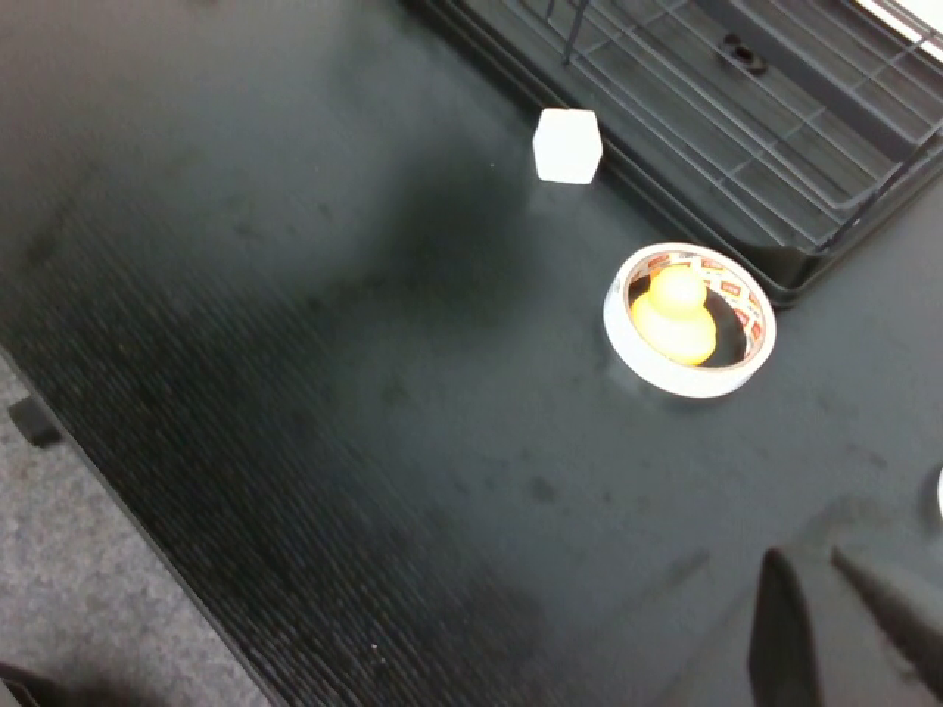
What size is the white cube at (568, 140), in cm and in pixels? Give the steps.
Actual size ≈ 4.5 cm
Endpoints: (568, 109), (568, 183)
Apparent size = 183 - 109 = 74 px
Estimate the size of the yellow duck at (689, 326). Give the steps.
Actual size ≈ 5.0 cm
Endpoints: (650, 287), (712, 349)
Apparent size = √((712 - 650)² + (349 - 287)²) = 88 px
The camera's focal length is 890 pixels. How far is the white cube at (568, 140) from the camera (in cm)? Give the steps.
Distance from the camera = focal length · actual size / apparent size = 890 · 4.5 / 74 = 54.1 cm
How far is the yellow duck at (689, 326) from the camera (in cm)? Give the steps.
Distance from the camera = focal length · actual size / apparent size = 890 · 5.0 / 88 = 50.6 cm
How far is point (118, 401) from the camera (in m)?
0.431
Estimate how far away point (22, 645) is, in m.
1.064
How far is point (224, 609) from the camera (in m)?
0.395
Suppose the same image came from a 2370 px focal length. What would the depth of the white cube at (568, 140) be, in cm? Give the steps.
Distance from the camera = focal length · actual size / apparent size = 2370 · 4.5 / 74 = 144.1 cm
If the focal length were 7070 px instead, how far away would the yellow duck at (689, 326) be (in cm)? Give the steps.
Distance from the camera = focal length · actual size / apparent size = 7070 · 5.0 / 88 = 401.7 cm
